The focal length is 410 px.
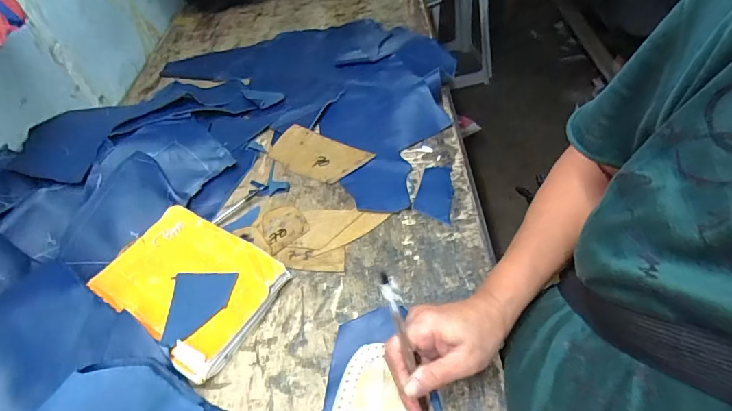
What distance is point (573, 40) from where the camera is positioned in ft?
6.684

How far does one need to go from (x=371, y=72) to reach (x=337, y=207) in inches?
11.27

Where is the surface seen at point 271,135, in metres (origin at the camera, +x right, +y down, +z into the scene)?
(-0.154, -0.113, 0.670)

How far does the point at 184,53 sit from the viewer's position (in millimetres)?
913

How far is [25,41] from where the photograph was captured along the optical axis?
0.607m

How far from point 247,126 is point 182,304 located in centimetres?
32.1

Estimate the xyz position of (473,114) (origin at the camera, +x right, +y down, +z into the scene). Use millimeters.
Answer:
(493, -421, 1898)

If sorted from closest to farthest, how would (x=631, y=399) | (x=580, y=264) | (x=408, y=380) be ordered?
(x=631, y=399)
(x=580, y=264)
(x=408, y=380)

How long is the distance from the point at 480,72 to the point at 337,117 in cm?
147.9

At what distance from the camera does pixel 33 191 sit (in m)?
0.540

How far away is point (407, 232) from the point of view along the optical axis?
1.647ft

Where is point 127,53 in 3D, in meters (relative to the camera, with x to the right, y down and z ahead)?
(-0.495, -0.316, 0.856)

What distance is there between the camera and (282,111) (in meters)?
0.685

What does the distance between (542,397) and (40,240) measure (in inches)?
23.08

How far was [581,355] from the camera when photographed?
11.05 inches

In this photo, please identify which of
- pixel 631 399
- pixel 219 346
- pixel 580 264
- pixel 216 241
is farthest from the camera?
pixel 216 241

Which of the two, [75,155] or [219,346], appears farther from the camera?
[75,155]

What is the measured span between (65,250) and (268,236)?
0.259 metres

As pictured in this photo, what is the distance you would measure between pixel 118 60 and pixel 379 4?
56.7 centimetres

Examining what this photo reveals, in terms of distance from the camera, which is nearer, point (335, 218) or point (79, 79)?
point (335, 218)

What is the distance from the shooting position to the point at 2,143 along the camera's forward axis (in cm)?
57.1

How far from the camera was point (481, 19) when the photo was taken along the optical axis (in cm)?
181.9

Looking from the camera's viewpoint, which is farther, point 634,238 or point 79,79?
point 79,79
